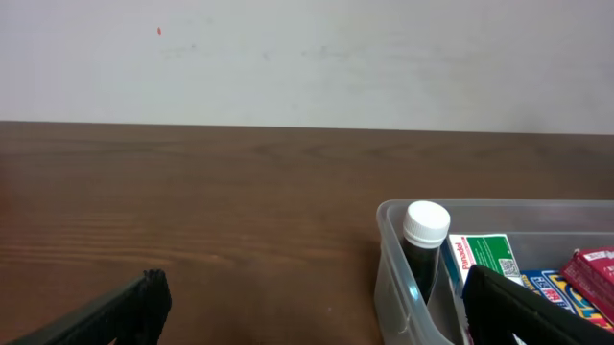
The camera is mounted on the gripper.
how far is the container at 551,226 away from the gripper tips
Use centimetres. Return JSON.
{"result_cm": 28.1}

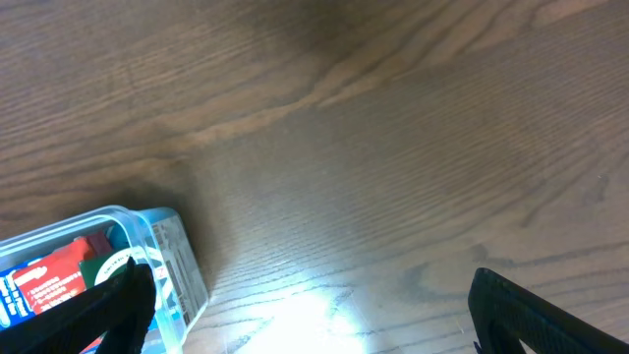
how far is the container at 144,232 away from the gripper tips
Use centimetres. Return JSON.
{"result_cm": 20.5}

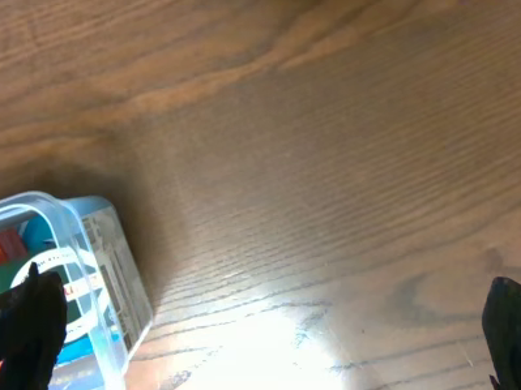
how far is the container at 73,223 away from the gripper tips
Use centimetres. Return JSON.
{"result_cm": 20.0}

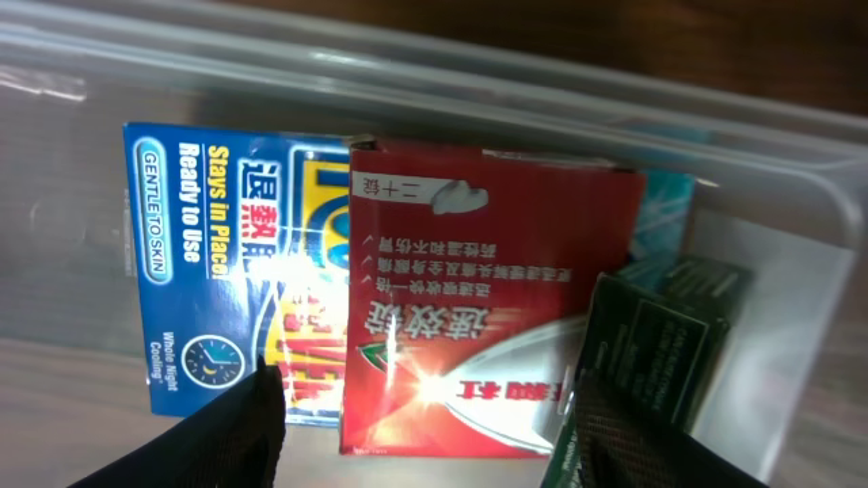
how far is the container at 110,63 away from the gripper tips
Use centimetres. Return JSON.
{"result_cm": 16.3}

